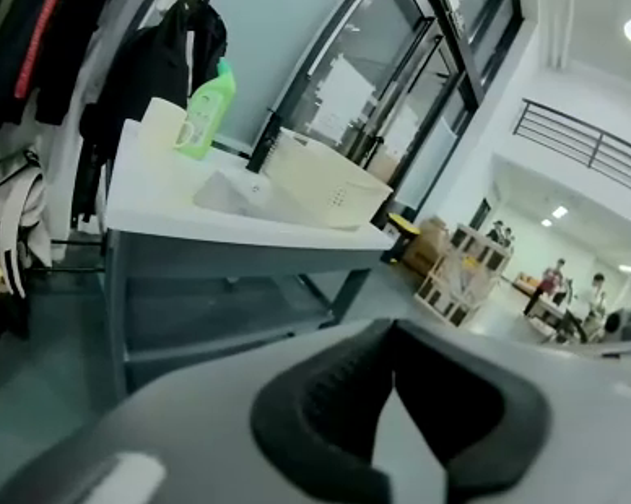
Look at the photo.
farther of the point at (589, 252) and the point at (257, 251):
The point at (589, 252)
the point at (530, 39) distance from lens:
1.9 m
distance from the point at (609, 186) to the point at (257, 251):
5.1 m
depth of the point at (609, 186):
2.1 m
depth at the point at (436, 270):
2.3 m
